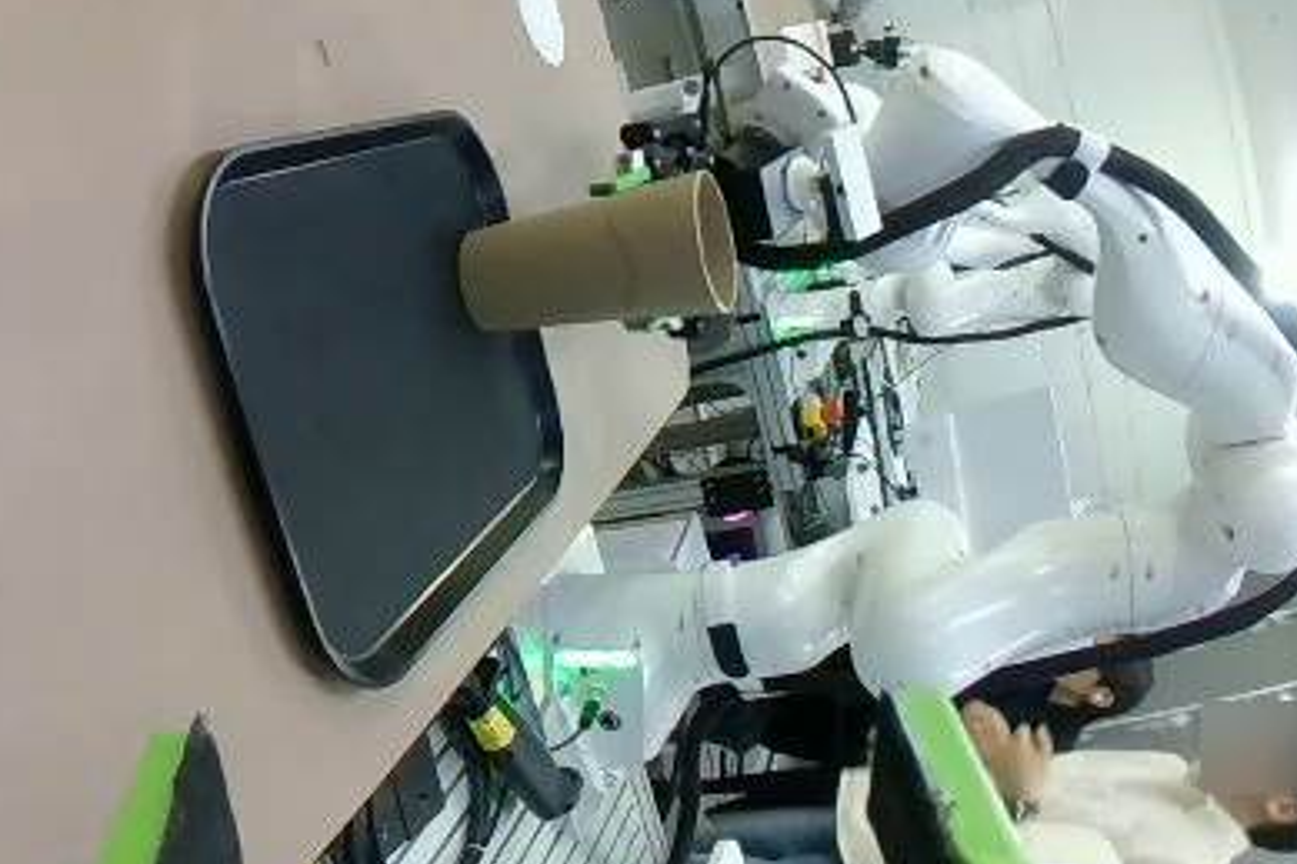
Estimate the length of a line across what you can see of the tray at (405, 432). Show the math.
Actual span ≈ 26.1 cm
Edges: (320, 137), (447, 618)
Span in pixels = √((447 − 320)² + (618 − 137)²) = 497 px
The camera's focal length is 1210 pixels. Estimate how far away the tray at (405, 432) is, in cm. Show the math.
Depth = focal length × actual span ÷ span in pixels = 1210 × 26.1 ÷ 497 = 63.5 cm
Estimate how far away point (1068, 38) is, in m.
4.773
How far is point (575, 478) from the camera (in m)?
0.858
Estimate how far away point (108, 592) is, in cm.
41.8
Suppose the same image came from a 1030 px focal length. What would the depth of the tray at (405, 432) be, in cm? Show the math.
Depth = focal length × actual span ÷ span in pixels = 1030 × 26.1 ÷ 497 = 54.1 cm
